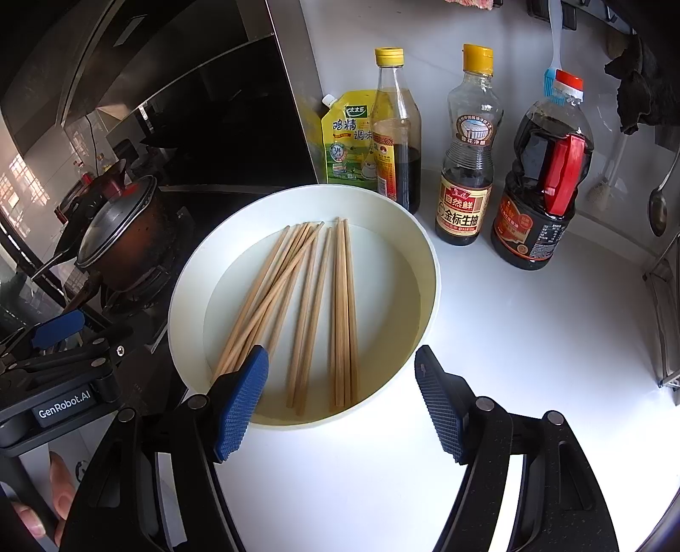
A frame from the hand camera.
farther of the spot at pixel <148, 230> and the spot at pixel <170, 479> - The spot at pixel <148, 230>
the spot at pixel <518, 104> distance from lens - 228 mm
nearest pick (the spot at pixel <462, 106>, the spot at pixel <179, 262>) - The spot at pixel <462, 106>
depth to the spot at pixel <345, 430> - 231 mm
